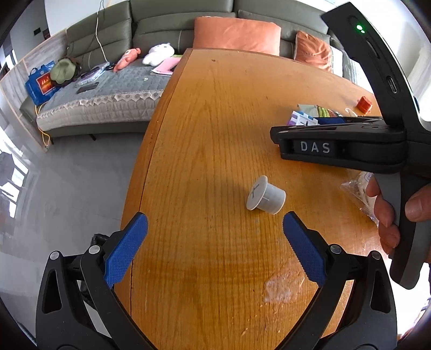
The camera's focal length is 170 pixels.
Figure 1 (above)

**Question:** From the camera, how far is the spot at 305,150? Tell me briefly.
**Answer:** The spot at 305,150 sits 9 cm from the camera.

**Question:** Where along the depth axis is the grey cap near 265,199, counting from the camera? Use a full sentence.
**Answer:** The distance between the lens and the grey cap near 265,199 is 13 cm.

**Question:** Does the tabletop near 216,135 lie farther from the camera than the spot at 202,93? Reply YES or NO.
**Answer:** NO

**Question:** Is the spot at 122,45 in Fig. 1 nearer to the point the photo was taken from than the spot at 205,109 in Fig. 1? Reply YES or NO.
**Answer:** NO

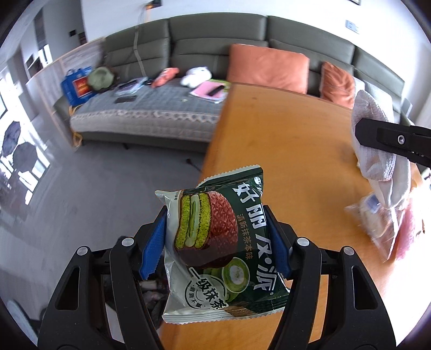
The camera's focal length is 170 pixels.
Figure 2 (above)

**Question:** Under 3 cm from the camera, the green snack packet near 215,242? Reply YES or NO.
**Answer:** NO

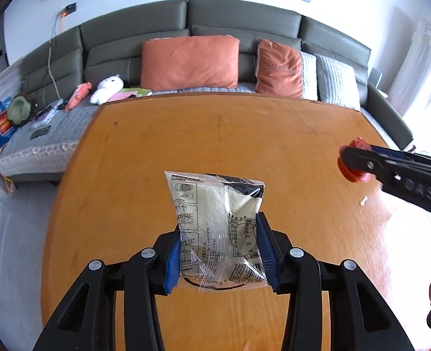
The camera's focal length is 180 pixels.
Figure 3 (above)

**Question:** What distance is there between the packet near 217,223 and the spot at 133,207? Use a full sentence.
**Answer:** The 3D distance between the packet near 217,223 and the spot at 133,207 comes to 15 cm.

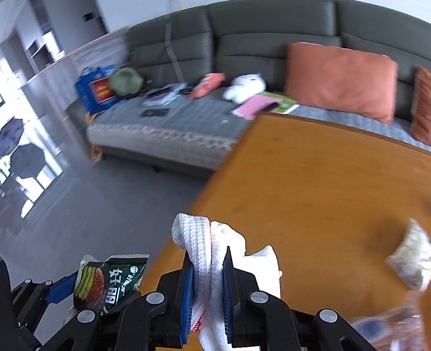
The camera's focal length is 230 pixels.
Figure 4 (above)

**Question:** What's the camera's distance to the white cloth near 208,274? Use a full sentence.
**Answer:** As far as I can tell, the white cloth near 208,274 is 10 cm from the camera.

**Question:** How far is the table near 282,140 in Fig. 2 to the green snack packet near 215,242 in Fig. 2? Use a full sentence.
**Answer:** The distance from the table near 282,140 in Fig. 2 to the green snack packet near 215,242 in Fig. 2 is 26 cm.

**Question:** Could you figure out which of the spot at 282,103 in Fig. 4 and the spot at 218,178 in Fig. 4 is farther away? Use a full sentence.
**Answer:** Of the spot at 282,103 in Fig. 4 and the spot at 218,178 in Fig. 4, the camera is farther from the spot at 282,103 in Fig. 4.

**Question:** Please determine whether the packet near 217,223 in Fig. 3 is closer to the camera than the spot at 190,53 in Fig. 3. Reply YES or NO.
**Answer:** YES

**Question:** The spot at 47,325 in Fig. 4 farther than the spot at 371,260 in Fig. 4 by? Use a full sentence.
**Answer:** Compared with the spot at 371,260 in Fig. 4, the spot at 47,325 in Fig. 4 is farther from the lens by 56 cm.

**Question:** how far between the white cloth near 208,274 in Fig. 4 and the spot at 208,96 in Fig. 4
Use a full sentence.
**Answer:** A string stretched from the white cloth near 208,274 in Fig. 4 to the spot at 208,96 in Fig. 4 would measure 120 cm.

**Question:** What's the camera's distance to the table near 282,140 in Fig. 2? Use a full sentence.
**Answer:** The range from the camera to the table near 282,140 in Fig. 2 is 29 cm.

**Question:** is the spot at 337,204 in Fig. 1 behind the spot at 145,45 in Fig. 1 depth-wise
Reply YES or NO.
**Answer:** NO

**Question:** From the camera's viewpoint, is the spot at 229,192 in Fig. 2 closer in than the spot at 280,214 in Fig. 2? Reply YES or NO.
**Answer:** YES

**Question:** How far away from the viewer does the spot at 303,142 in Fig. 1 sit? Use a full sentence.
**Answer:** The distance from the camera to the spot at 303,142 in Fig. 1 is 10 cm.

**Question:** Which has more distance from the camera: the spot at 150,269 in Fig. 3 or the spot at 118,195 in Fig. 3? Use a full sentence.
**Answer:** Between the spot at 118,195 in Fig. 3 and the spot at 150,269 in Fig. 3, the one lying at greater depth is the spot at 118,195 in Fig. 3.

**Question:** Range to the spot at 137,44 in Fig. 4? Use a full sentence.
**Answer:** Along the camera's viewing axis, the spot at 137,44 in Fig. 4 is 152 cm out.

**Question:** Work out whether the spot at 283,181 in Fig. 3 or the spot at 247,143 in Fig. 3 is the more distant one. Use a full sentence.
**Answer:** Comparing the spot at 247,143 in Fig. 3 and the spot at 283,181 in Fig. 3, the more distant object is the spot at 247,143 in Fig. 3.

